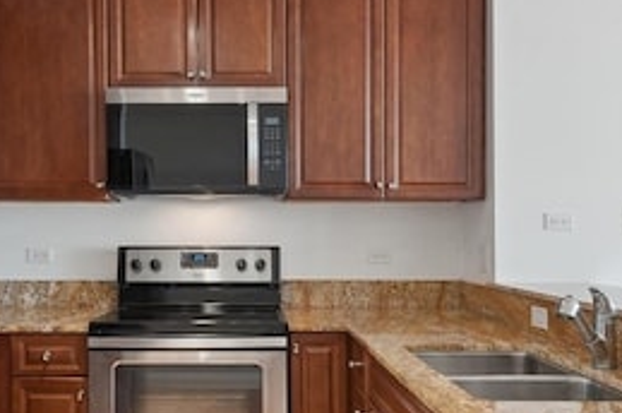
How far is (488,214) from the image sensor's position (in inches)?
134

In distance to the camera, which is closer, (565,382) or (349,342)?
(565,382)

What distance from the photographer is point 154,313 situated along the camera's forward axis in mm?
3339

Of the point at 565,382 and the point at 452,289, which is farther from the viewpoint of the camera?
the point at 452,289

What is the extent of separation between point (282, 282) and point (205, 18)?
121 cm

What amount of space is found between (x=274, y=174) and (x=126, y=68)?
2.50ft

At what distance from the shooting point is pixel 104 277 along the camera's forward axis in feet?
11.5

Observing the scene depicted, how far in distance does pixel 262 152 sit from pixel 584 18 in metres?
1.40

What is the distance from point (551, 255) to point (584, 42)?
868 millimetres

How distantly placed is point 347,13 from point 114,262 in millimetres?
1490

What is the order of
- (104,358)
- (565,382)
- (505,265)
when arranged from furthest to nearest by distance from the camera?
(505,265), (104,358), (565,382)

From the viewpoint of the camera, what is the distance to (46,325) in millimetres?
2933

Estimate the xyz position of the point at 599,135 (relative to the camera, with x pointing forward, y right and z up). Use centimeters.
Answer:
(342, 113, 27)

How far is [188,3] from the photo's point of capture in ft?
10.7

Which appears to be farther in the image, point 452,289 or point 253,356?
point 452,289

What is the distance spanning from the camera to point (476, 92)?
3.44 metres

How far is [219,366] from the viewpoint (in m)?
2.90

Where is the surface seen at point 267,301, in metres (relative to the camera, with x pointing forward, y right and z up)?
(3.52, -0.21, -0.43)

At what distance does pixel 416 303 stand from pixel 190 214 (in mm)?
1101

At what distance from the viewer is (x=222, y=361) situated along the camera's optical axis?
2896mm

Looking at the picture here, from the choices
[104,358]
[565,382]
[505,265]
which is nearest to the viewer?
[565,382]

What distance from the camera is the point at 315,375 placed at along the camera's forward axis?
304 centimetres

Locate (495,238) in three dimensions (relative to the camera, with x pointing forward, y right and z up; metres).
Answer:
(3.34, 0.73, -0.14)
